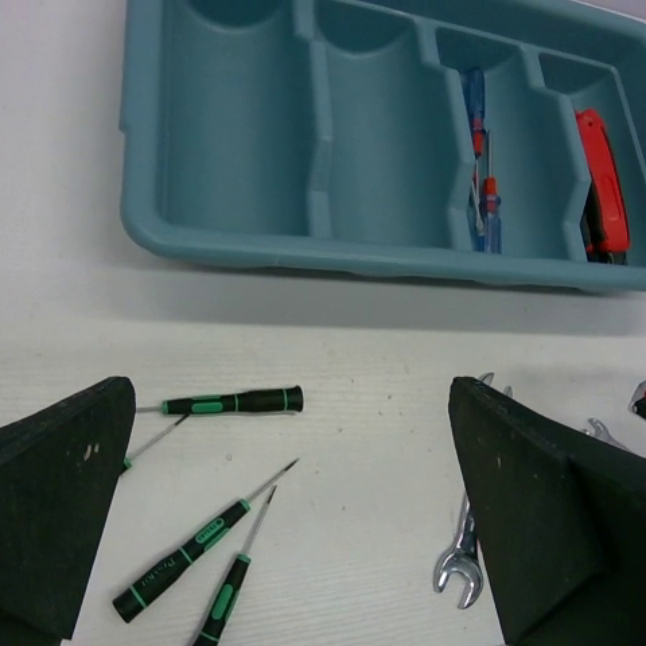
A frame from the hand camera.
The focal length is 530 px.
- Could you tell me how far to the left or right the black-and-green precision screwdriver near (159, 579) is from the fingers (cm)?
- 8.6 cm to the left or so.
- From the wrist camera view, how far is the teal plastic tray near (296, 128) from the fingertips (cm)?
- approx 31.6 cm
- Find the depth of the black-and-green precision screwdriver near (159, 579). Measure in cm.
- The camera is 31.7 cm from the black-and-green precision screwdriver near (159, 579).
